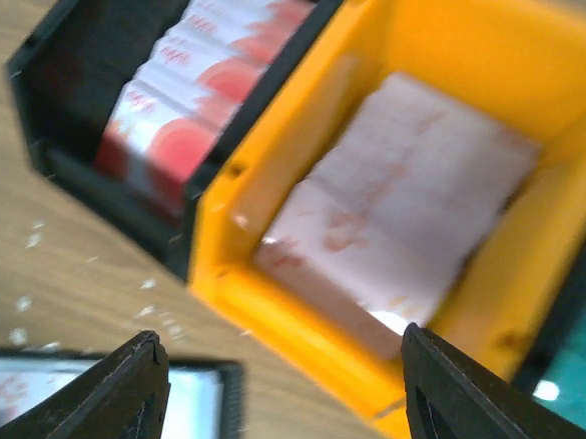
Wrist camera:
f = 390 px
Q1. From the whitish cards, is the gripper toward the left or right edge of the image?
a: left
b: right
A1. a

Q2. Horizontally in the photo, is the path from the whitish cards to the orange tray @ (290,307) to the right or to the left?
a: left
b: right
A2. a

Q3. To get the orange tray @ (290,307) onto the whitish cards, is the required image direction down or up?
a: up
b: down
A3. a

Q4. Would a 70 mm advance along the gripper axis leave the fingertips short of the level of the whitish cards?
a: Yes
b: No
A4. a

